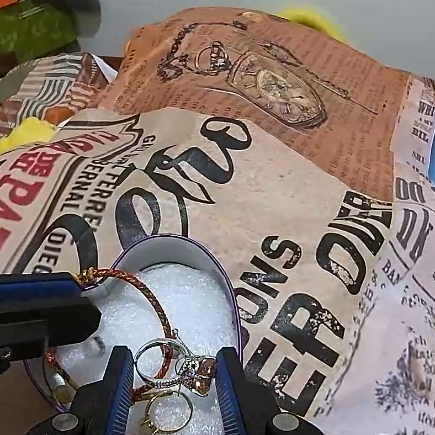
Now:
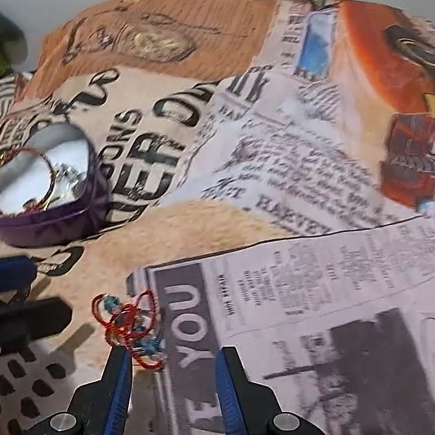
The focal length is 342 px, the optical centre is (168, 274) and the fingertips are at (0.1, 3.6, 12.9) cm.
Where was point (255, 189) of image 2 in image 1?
out of view
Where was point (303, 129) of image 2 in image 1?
out of view
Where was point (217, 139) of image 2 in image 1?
[377, 320]
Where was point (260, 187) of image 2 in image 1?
out of view
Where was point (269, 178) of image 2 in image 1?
out of view
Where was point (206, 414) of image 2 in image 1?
out of view
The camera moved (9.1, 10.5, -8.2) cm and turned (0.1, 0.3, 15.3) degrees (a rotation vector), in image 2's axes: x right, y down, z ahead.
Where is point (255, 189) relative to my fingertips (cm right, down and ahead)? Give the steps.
In image 1: out of view, so can't triangulate
Depth by eye ~ 19.2 cm
Right of the camera ~ 5.1 cm
Down from the camera ~ -5.0 cm
Offset = (right, down, depth) - fingertips = (5.1, -5.0, 19.2) - (0.1, 3.6, 12.9) = (5.0, -8.6, 6.3) cm
Would the fingertips close on that exact spot? no
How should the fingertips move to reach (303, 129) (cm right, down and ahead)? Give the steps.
In image 1: out of view, so can't triangulate
Depth by eye ~ 28.1 cm
Right of the camera ~ 12.6 cm
Down from the camera ~ -13.5 cm
Offset = (right, down, depth) - fingertips = (12.6, -13.5, 28.1) - (0.1, 3.6, 12.9) = (12.5, -17.1, 15.2) cm
Would the fingertips close on that exact spot? no
